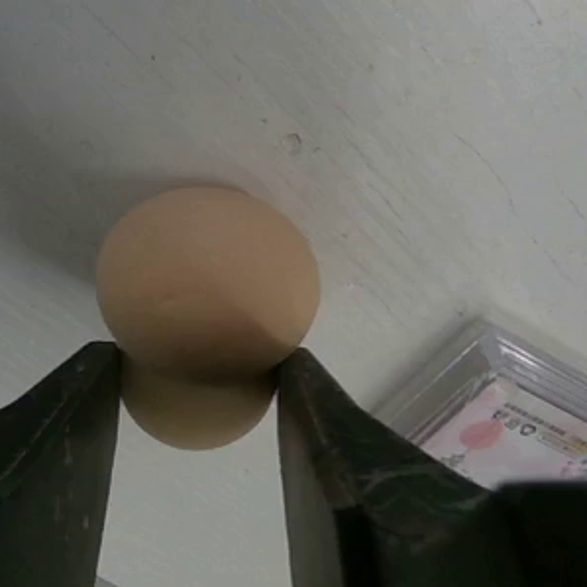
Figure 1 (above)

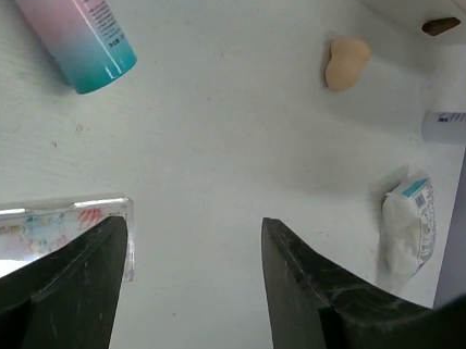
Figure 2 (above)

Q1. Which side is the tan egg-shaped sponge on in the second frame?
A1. right

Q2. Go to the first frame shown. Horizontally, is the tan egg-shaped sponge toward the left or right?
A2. left

